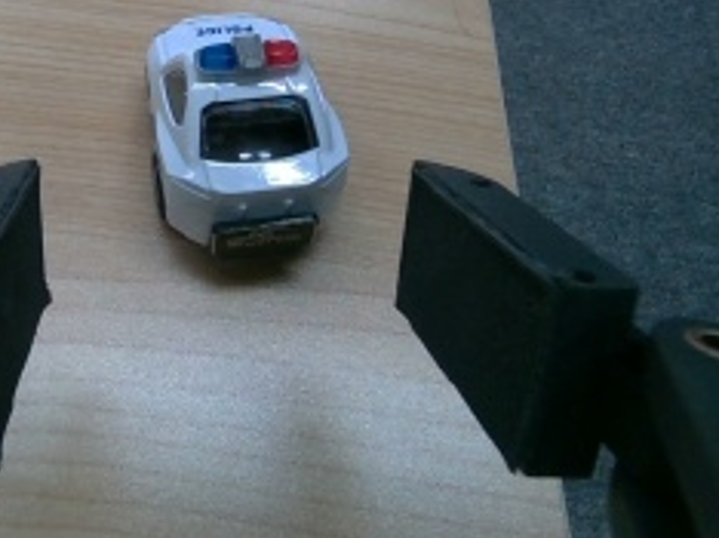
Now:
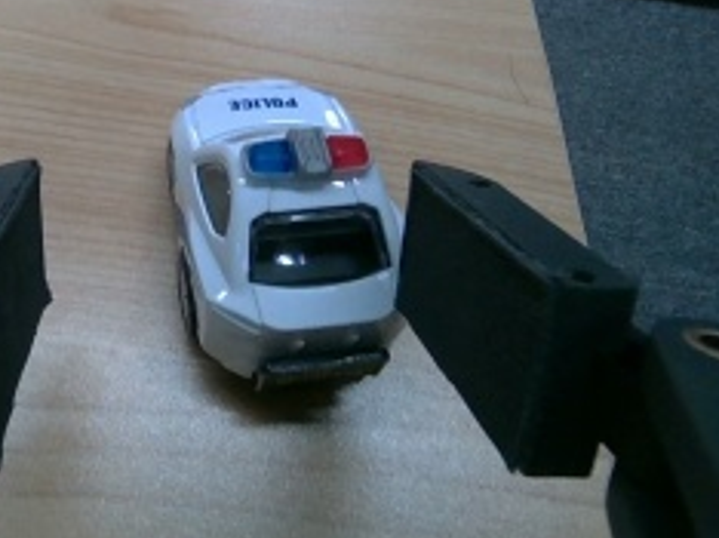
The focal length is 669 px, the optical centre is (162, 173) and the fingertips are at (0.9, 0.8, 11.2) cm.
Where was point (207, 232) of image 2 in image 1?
[169, 124]
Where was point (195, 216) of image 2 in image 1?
[161, 115]
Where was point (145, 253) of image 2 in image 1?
[128, 159]
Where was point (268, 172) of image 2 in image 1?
[215, 69]
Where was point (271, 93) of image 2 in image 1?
[233, 22]
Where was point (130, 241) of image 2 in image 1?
[115, 150]
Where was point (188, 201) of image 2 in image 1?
[157, 105]
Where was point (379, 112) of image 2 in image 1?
[333, 43]
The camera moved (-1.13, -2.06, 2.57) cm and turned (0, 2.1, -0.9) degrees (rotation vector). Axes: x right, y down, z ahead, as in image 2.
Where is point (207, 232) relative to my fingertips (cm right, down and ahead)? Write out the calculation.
Same point in image 1: (169, 124)
Lens distortion: small
Corrected for the turn = (169, 124) rotated by (0, -2.1, 0.9) degrees = (145, 124)
Parallax in y = 124 - 232 = -108 px
Pixels from centre = 124 - 173 = -49 px
Depth = (focal length × move down - pixels from centre × move ahead) / parallax = (669 × (-2.06) - (-49) × 2.57) / (-108) = (-1378.14 - (-125.93)) / (-108) = -1252.21 / (-108) = 11.6 cm
Right of the camera = (x - centre x) × depth / focal length = (207 - 162) × 11.6 / 669 = 0.8 cm
Down from the camera = (y - centre y) × depth / focal length = (232 - 173) × 11.6 / 669 = 1.0 cm
Offset = (right, down, depth) - fingertips = (0.8, 1.0, 11.6) - (0.9, 0.8, 11.2) = (-0.1, 0.2, 0.4) cm
Would the fingertips close on that exact spot? yes
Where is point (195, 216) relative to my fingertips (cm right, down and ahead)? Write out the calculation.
Same point in image 1: (161, 115)
Lens distortion: small
Corrected for the turn = (161, 115) rotated by (0, -2.1, 0.9) degrees = (137, 115)
Parallax in y = 115 - 216 = -101 px
Pixels from centre = 115 - 173 = -58 px
Depth = (focal length × move down - pixels from centre × move ahead) / parallax = (669 × (-2.06) - (-58) × 2.57) / (-101) = (-1378.14 - (-149.06)) / (-101) = -1229.08 / (-101) = 12.2 cm
Right of the camera = (x - centre x) × depth / focal length = (195 - 162) × 12.2 / 669 = 0.6 cm
Down from the camera = (y - centre y) × depth / focal length = (216 - 173) × 12.2 / 669 = 0.8 cm
Offset = (right, down, depth) - fingertips = (0.6, 0.8, 12.2) - (0.9, 0.8, 11.2) = (-0.3, 0.0, 1.0) cm
Would the fingertips close on that exact spot? maybe
